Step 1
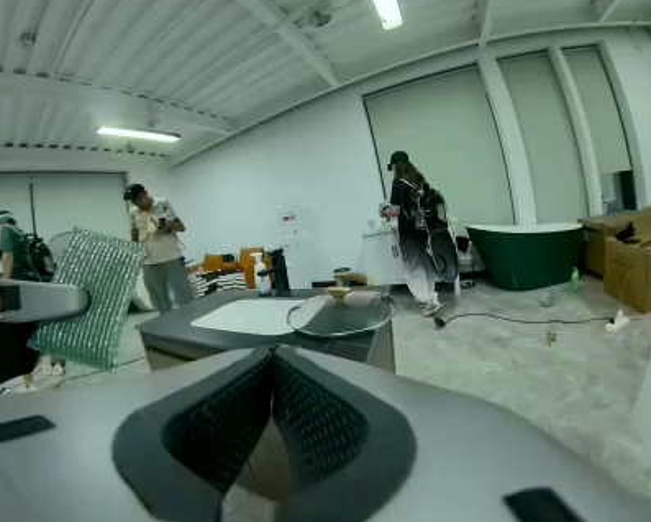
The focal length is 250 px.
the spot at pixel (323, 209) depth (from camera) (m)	3.42
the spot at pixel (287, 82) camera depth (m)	2.71
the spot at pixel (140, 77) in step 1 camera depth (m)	1.67
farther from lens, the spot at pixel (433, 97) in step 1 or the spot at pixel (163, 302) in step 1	spot at pixel (433, 97) in step 1
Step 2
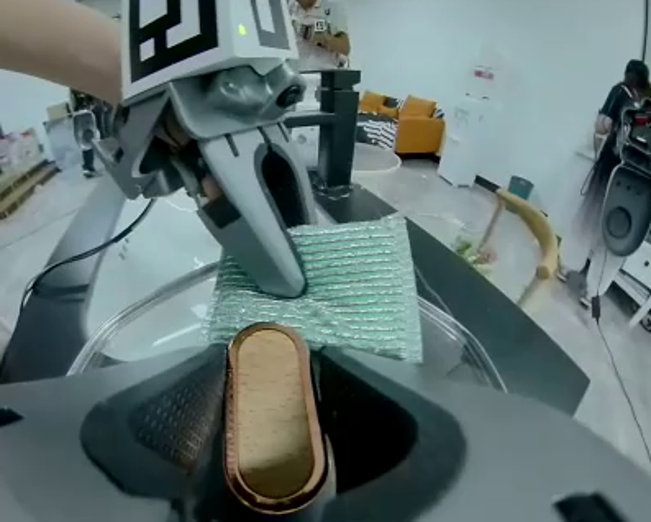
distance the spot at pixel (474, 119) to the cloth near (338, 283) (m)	2.60
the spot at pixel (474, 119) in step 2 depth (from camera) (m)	1.94
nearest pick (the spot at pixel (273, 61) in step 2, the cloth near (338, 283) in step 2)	spot at pixel (273, 61) in step 2
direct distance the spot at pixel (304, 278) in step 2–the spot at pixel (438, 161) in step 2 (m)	3.33
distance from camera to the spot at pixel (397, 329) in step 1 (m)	2.11
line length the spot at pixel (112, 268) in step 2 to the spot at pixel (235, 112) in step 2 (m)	0.26
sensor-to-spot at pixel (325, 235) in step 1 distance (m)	3.49
